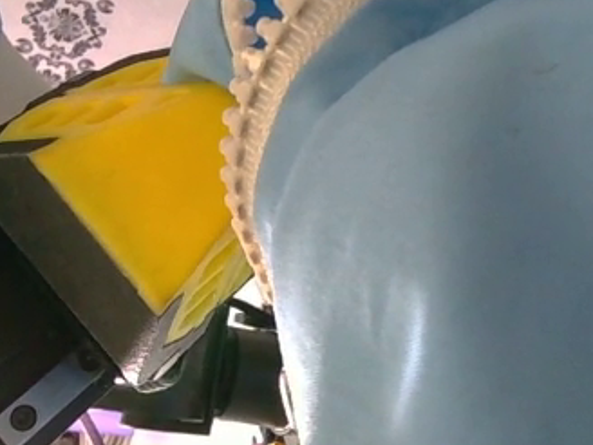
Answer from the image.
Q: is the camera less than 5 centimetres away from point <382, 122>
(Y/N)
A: N
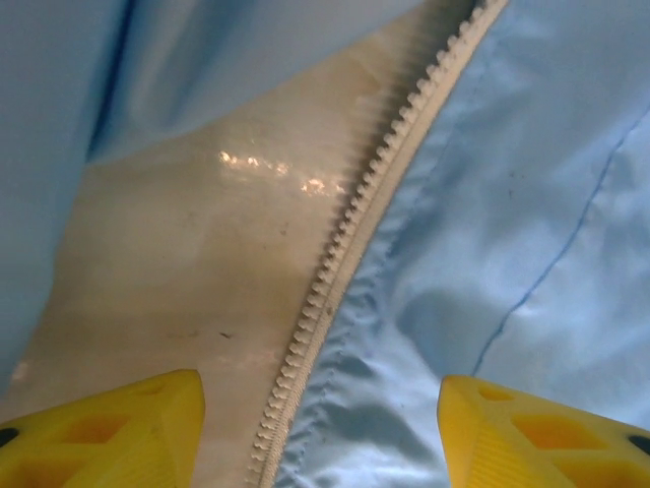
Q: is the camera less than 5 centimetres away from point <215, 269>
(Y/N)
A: N
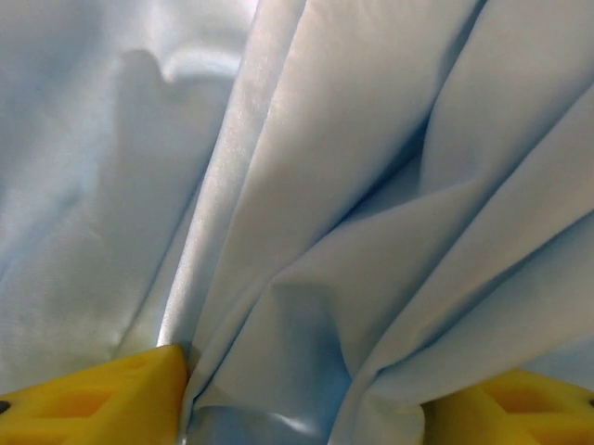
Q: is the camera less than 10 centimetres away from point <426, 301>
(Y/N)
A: Y
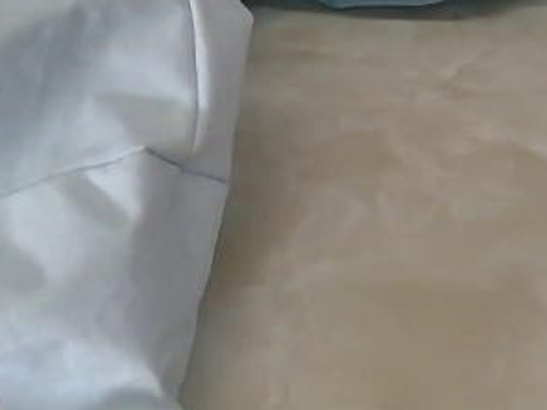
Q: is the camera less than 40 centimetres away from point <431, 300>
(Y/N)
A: Y
